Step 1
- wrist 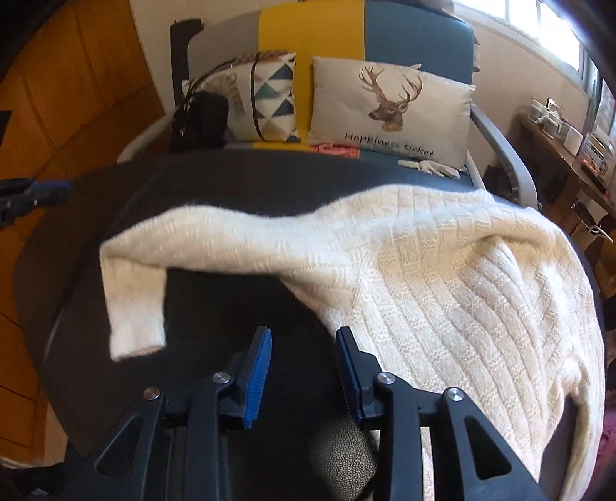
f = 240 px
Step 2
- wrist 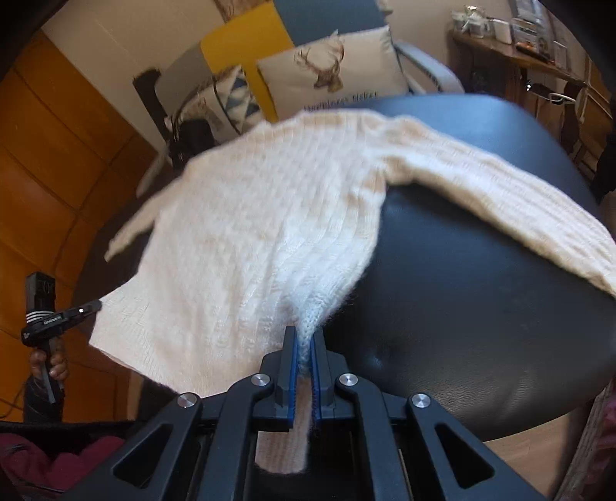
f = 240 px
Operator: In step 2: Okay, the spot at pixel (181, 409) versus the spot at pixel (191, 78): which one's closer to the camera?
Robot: the spot at pixel (181, 409)
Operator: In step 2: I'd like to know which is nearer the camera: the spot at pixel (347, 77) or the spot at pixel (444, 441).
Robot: the spot at pixel (444, 441)
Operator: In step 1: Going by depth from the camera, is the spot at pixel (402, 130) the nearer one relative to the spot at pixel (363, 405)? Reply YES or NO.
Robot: NO
